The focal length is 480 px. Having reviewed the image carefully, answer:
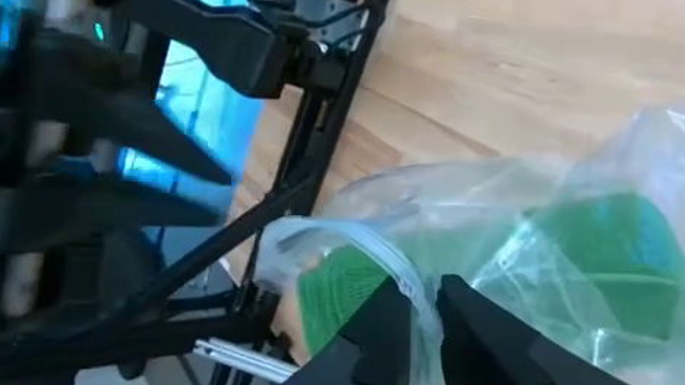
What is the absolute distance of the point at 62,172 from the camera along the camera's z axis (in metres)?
0.20

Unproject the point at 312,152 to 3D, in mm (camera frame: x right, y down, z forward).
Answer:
(-36, -49, 600)

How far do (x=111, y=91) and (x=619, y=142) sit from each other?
13.13 inches

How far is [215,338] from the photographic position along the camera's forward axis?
62.0cm

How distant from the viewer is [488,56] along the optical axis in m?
0.44

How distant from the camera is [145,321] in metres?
0.56

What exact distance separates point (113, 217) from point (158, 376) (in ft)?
9.60

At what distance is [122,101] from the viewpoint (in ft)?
0.66

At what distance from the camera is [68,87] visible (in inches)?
7.42

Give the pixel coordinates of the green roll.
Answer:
(606, 264)

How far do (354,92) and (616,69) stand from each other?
0.30 metres

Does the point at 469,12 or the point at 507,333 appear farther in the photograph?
the point at 469,12

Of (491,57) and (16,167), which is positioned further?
(491,57)

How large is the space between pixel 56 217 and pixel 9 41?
67mm

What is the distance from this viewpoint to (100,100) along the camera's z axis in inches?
7.70

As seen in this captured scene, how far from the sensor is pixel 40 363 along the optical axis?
0.49 metres

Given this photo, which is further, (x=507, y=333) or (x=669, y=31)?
(x=669, y=31)

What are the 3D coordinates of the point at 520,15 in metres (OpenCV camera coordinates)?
(0.160, -0.159, 0.419)
